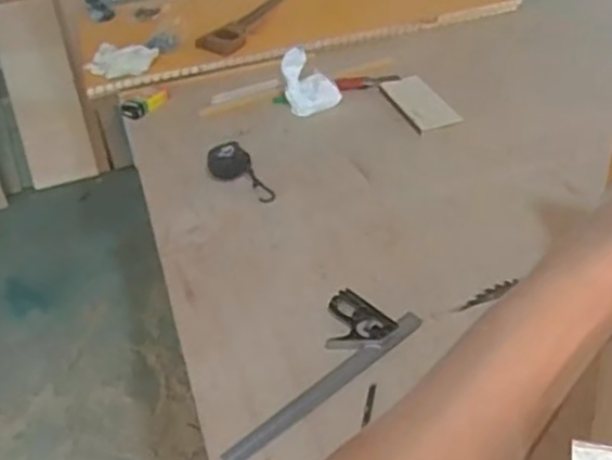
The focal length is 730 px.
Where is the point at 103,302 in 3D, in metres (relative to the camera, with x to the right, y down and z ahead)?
(-0.603, 0.214, 2.180)

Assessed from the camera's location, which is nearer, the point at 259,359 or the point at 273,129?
the point at 259,359

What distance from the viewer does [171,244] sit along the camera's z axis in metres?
1.090

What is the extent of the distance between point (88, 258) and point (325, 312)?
58.93 inches

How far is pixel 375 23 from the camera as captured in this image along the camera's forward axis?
63.75 inches

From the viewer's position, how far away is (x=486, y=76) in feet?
4.570

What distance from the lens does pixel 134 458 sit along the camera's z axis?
69.48 inches

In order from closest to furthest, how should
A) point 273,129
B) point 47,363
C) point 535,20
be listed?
point 273,129, point 535,20, point 47,363

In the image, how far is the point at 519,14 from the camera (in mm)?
1573

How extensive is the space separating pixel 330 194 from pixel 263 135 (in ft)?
0.747

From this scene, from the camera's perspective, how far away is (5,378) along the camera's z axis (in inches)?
78.43

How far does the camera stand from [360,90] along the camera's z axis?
1.399m

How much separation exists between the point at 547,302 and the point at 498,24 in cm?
137.9

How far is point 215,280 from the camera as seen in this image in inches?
40.13

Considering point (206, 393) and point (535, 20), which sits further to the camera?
point (535, 20)

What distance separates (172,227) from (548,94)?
68.9 cm

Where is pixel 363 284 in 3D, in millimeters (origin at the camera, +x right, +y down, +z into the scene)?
(77, 74, 987)

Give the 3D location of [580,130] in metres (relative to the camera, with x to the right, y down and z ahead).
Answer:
(0.437, -0.158, 1.165)

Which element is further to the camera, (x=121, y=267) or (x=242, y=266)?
(x=121, y=267)

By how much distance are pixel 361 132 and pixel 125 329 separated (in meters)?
1.107

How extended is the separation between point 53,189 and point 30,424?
1.048 metres

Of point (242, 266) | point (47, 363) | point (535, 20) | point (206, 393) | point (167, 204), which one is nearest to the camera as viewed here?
point (206, 393)

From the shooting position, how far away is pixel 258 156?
4.125 ft
